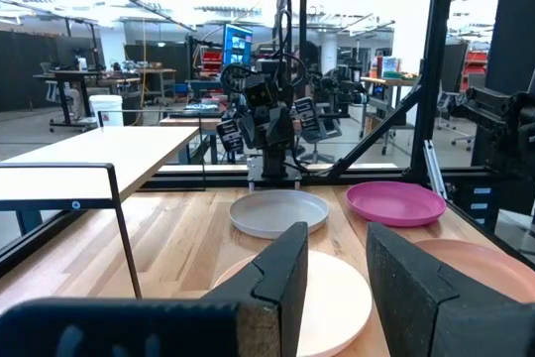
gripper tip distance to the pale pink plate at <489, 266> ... 17.5 inches
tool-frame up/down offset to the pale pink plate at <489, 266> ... down: 8.6 inches
